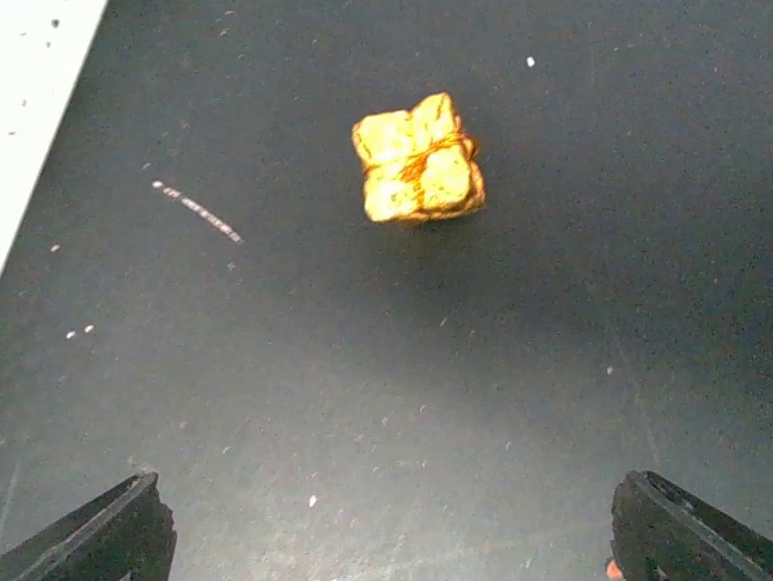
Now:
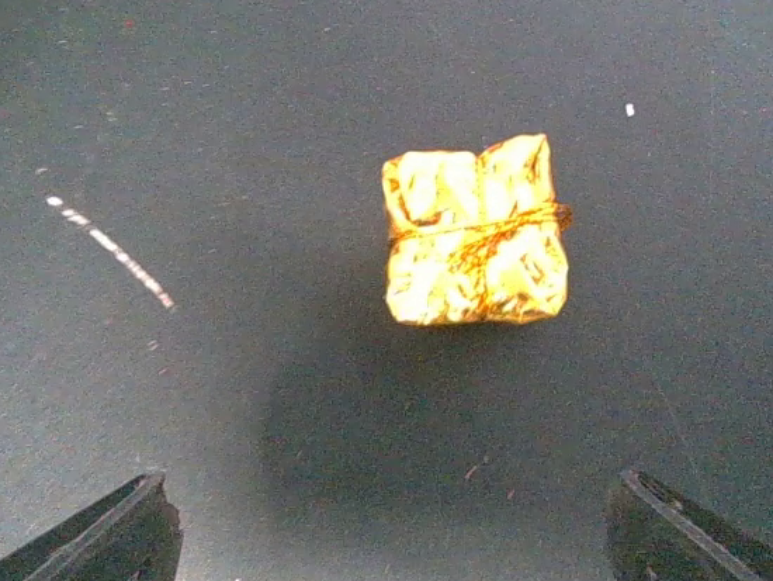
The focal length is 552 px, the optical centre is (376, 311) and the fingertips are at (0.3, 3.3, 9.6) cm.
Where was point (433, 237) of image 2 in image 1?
[387, 166]
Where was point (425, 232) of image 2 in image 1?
[382, 163]
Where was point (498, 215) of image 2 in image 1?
[423, 146]
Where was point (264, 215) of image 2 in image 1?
[292, 172]
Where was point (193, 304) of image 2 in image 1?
[253, 236]
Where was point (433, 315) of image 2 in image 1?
[393, 213]
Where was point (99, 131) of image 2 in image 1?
[179, 134]
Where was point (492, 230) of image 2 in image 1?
[420, 155]
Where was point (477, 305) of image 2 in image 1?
[417, 203]
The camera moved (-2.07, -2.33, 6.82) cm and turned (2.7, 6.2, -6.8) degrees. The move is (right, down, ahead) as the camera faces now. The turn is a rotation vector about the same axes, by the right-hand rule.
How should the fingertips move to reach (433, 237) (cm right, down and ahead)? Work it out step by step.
Match in image 1: (387, 166)
Lens distortion: small
With the camera's turn undone = (387, 166) rotated by (-2.7, -6.2, 6.8) degrees = (343, 192)
Parallax in x = 343 - 433 = -90 px
Pixels from centre = 343 - 376 = -33 px
Depth = (focal length × move right - pixels from centre × move ahead) / parallax = (552 × (-2.07) - (-33) × 6.82) / (-90) = (-1142.64 - (-225.06)) / (-90) = -917.58 / (-90) = 10.2 cm
Right of the camera = (x - centre x) × depth / focal length = (433 - 376) × 10.2 / 552 = 1.1 cm
Down from the camera = (y - centre y) × depth / focal length = (237 - 311) × 10.2 / 552 = -1.4 cm
From the fingertips = (right, down, depth) - fingertips = (1.1, -1.4, 10.2) - (0.3, 3.3, 9.6) = (0.8, -4.7, 0.6) cm
If I closed now, would that point be between the fingertips? no
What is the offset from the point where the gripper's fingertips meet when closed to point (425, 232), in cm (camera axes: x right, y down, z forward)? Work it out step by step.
Match in image 1: (382, 163)
Lens distortion: small
With the camera's turn undone = (382, 163) rotated by (-2.7, -6.2, 6.8) degrees = (338, 188)
Parallax in x = 338 - 425 = -87 px
Pixels from centre = 338 - 376 = -38 px
Depth = (focal length × move right - pixels from centre × move ahead) / parallax = (552 × (-2.07) - (-38) × 6.82) / (-87) = (-1142.64 - (-259.16)) / (-87) = -883.48 / (-87) = 10.2 cm
Right of the camera = (x - centre x) × depth / focal length = (425 - 376) × 10.2 / 552 = 0.9 cm
Down from the camera = (y - centre y) × depth / focal length = (232 - 311) × 10.2 / 552 = -1.5 cm
From the fingertips = (right, down, depth) - fingertips = (0.9, -1.5, 10.2) - (0.3, 3.3, 9.6) = (0.6, -4.8, 0.6) cm
If I closed now, would that point be between the fingertips? no
